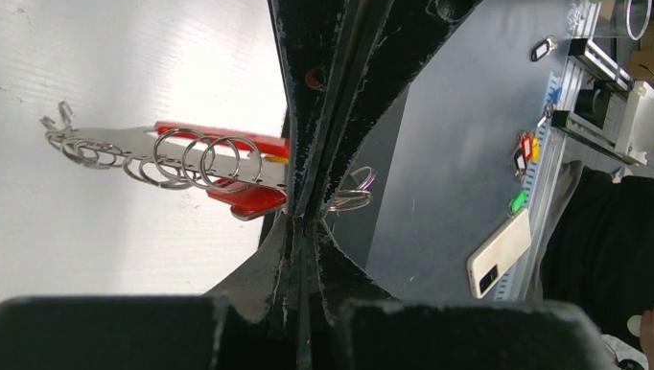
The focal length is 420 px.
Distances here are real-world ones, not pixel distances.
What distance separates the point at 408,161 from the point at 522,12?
306 millimetres

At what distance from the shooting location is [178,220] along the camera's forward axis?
1.147ft

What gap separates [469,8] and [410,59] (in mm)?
15

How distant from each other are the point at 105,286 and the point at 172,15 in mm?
218

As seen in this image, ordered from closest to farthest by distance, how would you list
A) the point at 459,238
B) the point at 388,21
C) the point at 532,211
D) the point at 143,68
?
the point at 388,21 → the point at 143,68 → the point at 459,238 → the point at 532,211

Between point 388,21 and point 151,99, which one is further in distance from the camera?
point 151,99

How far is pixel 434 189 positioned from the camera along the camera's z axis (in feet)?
1.845

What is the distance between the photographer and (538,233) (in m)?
0.780

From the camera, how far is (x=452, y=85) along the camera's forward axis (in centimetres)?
54.2

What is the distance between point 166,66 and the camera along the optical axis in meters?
0.318

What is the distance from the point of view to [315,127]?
0.104 m

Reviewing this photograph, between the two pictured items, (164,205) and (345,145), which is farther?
(164,205)

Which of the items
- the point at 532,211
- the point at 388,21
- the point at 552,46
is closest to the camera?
the point at 388,21

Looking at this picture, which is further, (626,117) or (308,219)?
(626,117)

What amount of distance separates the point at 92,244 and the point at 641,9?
819 millimetres

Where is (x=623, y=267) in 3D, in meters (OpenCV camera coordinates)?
(0.626, 0.175, 0.903)

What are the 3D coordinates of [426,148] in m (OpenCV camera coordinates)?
(0.125, -0.047, 0.534)

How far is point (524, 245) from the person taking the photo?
0.729 metres

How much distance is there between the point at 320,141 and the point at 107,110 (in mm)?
253

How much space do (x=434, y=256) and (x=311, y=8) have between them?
0.551 meters

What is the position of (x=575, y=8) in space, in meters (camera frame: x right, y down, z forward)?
(0.421, -0.300, 0.707)

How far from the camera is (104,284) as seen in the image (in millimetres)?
322

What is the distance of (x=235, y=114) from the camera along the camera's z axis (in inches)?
14.26
